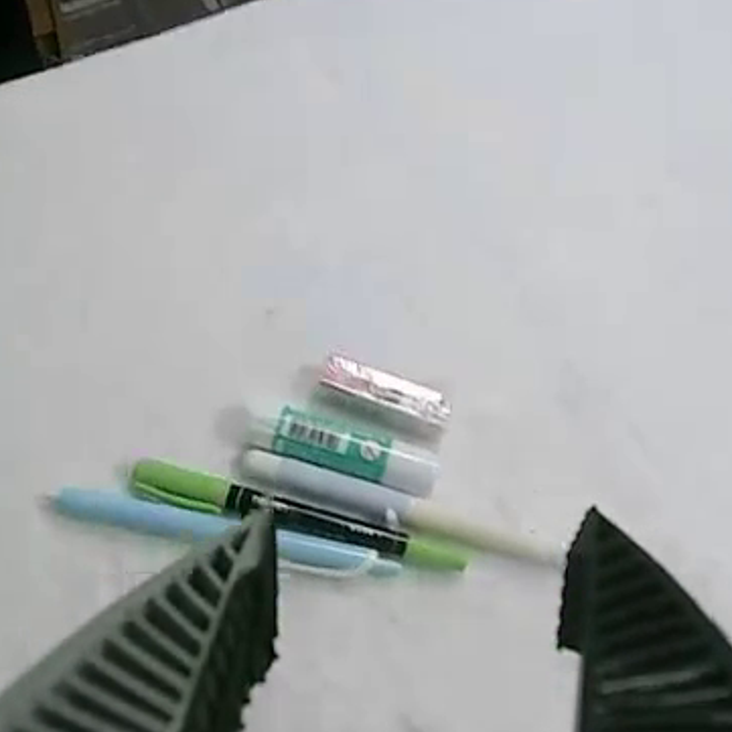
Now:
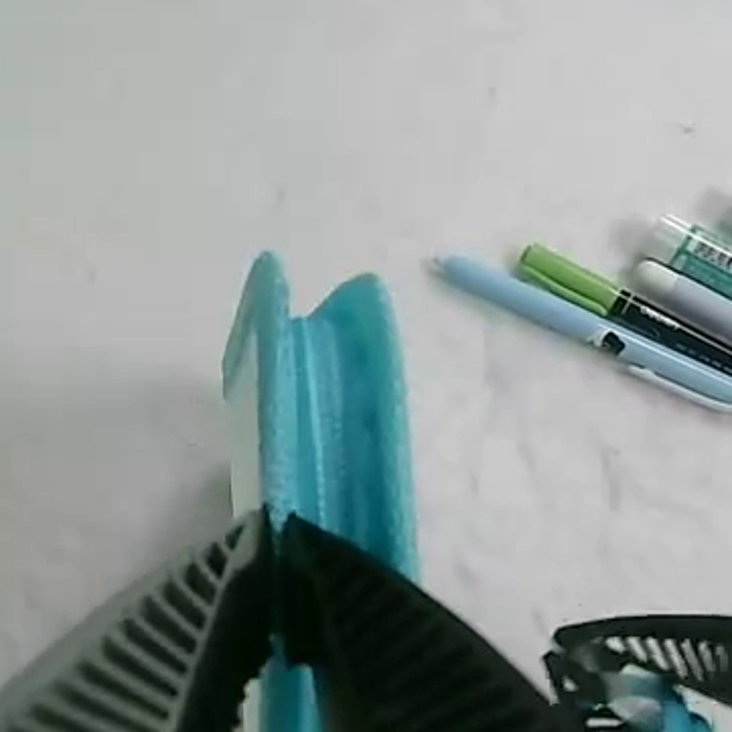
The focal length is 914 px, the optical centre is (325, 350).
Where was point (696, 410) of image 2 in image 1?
[321, 583]
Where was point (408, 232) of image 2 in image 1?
[20, 473]
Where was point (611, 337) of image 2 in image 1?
hidden
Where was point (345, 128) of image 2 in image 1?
out of view
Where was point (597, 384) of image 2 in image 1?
hidden
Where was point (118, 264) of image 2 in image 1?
out of view
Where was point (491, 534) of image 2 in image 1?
out of view
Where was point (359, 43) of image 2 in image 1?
out of view
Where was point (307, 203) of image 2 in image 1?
out of view
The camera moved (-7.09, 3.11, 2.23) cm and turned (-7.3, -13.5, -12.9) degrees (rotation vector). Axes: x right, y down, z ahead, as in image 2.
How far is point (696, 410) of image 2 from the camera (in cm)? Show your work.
Match in image 1: (321, 583)
Lens distortion: small
Corrected for the turn = (321, 583) rotated by (7.3, 13.5, 12.9) degrees = (497, 484)
Shift in x = 497 − 696 = -199 px
Pixels from centre = 497 − 325 = 172 px
Depth = (focal length × move right − pixels from centre × move ahead) / shift = (914 × (-7.09) − 172 × 2.23) / (-199) = (-6480.26 − 383.56) / (-199) = -6863.82 / (-199) = 34.5 cm
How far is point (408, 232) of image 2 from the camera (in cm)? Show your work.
Match in image 1: (20, 473)
Lens distortion: small
Corrected for the turn = (20, 473) rotated by (7.3, 13.5, 12.9) degrees = (240, 309)
Shift in x = 240 − 408 = -168 px
Pixels from centre = 240 − 325 = -85 px
Depth = (focal length × move right − pixels from centre × move ahead) / shift = (914 × (-7.09) − (-85) × 2.23) / (-168) = (-6480.26 − (-189.55)) / (-168) = -6290.71 / (-168) = 37.4 cm
